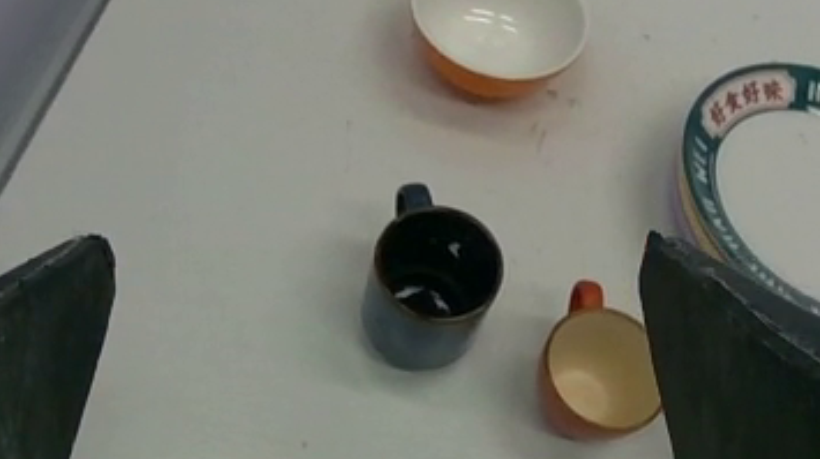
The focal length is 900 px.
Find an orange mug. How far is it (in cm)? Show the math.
Pixel: (597, 379)
Edges: (575, 285), (608, 436)
Span in the image = sqrt((608 - 575)^2 + (436 - 285)^2) = 155 px
True span: about 8.1 cm
Depth = focal length * true span / span in the image = 900 * 8.1 / 155 = 47.0 cm
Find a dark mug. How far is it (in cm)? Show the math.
Pixel: (433, 289)
Edges: (396, 366), (459, 212)
Span in the image = sqrt((459 - 396)^2 + (366 - 212)^2) = 166 px
True span: about 8.7 cm
Depth = focal length * true span / span in the image = 900 * 8.7 / 166 = 47.2 cm
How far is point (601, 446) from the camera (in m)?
0.476
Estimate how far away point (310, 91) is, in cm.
58.3
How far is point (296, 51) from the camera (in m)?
0.599
